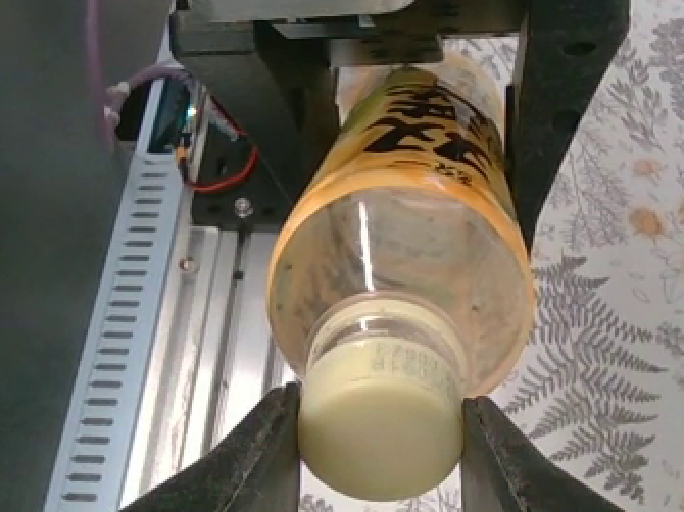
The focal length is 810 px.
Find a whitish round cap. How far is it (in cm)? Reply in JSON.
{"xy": [380, 394], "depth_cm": 13.6}
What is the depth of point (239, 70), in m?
0.193
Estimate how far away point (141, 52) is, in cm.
60.1
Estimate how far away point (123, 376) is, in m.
0.471
